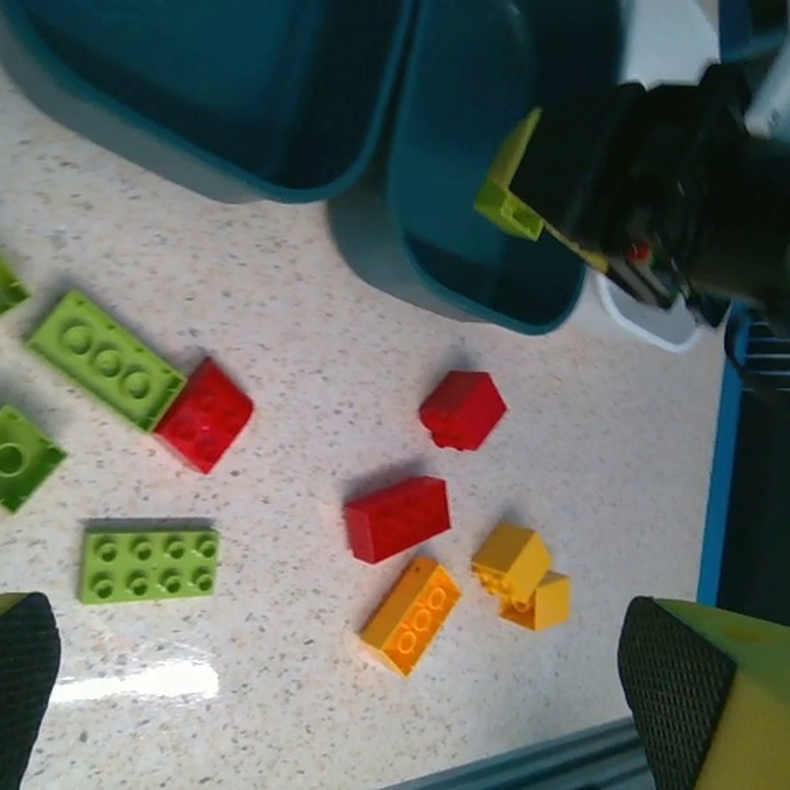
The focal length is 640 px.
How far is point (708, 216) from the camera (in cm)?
22.1
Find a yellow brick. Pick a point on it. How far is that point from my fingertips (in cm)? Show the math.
Where the fingertips would meet: pixel (337, 629), depth ≈ 9.3 cm
Yellow brick: pixel (412, 616), depth ≈ 37.9 cm
Forward = object depth - fingertip depth = 37.9 - 9.3 = 28.6 cm
Right of the fingertips ≈ 4.8 cm
Down from the fingertips ≈ 9.7 cm
Total distance = √(forward² + right² + down²) = √(28.6² + 4.8² + 9.7²) = 30.6 cm
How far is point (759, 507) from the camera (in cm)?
67.0
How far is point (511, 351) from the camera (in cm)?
45.2
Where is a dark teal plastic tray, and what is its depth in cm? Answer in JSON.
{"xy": [247, 99], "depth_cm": 31.8}
